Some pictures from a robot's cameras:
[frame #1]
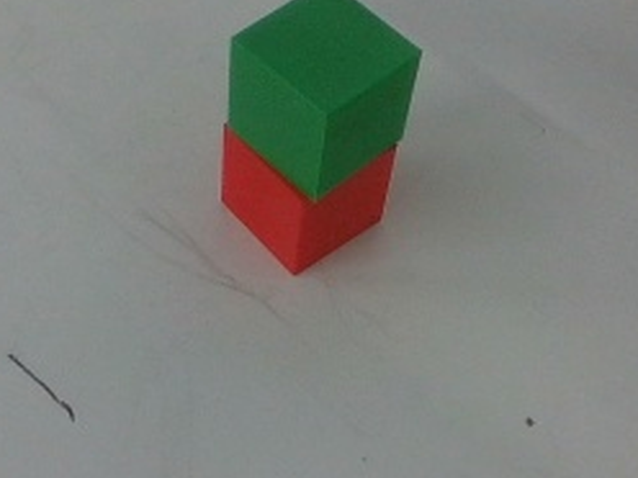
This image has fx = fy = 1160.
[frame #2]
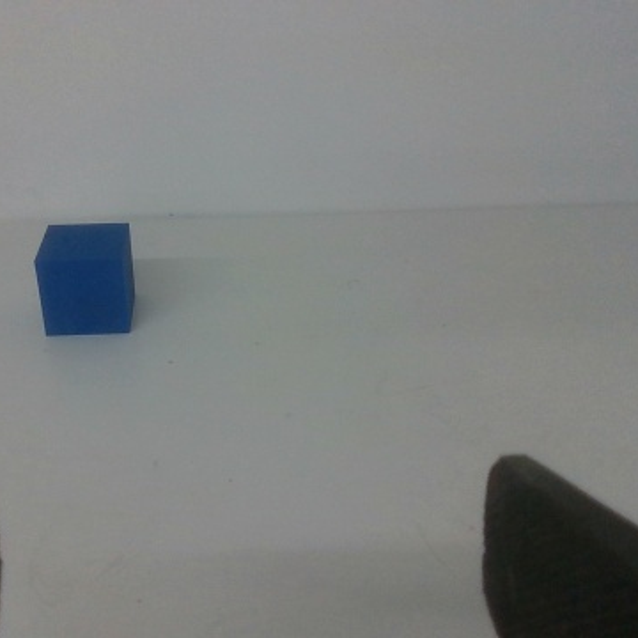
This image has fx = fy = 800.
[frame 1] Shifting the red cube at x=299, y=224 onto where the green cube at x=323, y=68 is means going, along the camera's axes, 0 inches to the right, 2 inches up and 2 inches back.
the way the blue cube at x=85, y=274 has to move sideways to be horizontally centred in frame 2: right.
